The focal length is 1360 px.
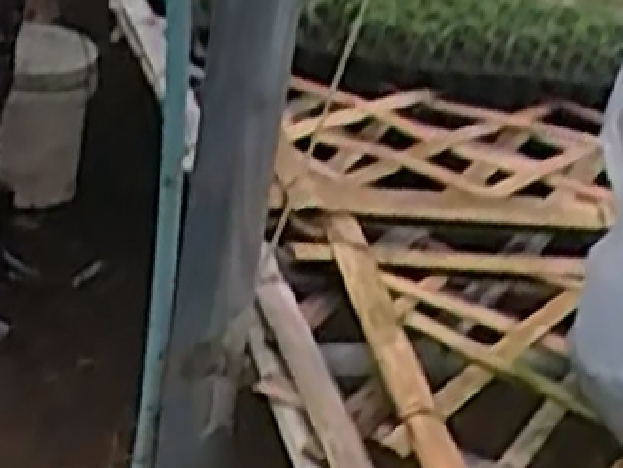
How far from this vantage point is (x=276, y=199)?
124.8cm

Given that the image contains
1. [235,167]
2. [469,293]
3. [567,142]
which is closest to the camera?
[235,167]

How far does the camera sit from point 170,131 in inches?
46.83

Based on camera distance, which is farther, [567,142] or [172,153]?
[567,142]

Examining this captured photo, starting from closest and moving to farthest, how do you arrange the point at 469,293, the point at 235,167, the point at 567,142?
1. the point at 235,167
2. the point at 469,293
3. the point at 567,142

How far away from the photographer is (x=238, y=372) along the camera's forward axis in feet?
3.812

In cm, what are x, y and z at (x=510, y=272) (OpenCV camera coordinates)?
(19.3, 3.8, 132.7)

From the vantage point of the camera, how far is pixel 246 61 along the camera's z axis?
1032mm

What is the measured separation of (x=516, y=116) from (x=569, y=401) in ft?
2.173

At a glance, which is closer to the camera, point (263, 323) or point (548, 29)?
point (263, 323)

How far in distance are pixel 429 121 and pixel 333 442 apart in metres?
0.798

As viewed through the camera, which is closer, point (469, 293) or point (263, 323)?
point (263, 323)

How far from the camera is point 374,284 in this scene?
1.180 meters

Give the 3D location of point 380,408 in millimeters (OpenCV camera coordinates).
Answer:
(53, 134, 1039)

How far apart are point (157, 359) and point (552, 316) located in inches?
14.07

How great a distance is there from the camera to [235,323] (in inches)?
44.30

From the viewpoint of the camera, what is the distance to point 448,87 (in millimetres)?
1733

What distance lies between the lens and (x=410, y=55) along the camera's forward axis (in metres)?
1.777

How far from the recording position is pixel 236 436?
1.182 m

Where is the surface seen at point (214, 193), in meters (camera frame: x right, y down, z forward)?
(-0.081, -0.034, 1.139)

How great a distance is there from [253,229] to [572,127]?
2.343 feet

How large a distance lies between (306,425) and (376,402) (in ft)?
0.192

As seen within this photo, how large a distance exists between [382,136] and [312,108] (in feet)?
0.527
